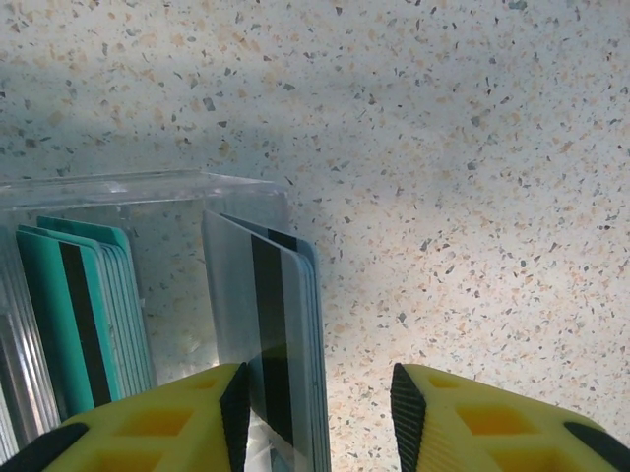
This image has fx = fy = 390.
Work out how far point (39,109) is from the camera's viewpoint. Measure in centimeters. Don't use digits. twelve centimetres
depth from camera for point (480,242)
Measure in centimeters. Don't use digits. sixteen centimetres
How far from the camera would you say point (363,403) is? Measure in centimeters. Don't use digits. seventeen centimetres
Point (495,211) or point (152,99): which one is nearer the camera? point (152,99)
Depth of point (407,33) from the viewer? Measure in centimeters. Don't use digits. fourteen centimetres
what depth is point (412,416) at
Measure in centimeters. Don't use digits. seven centimetres
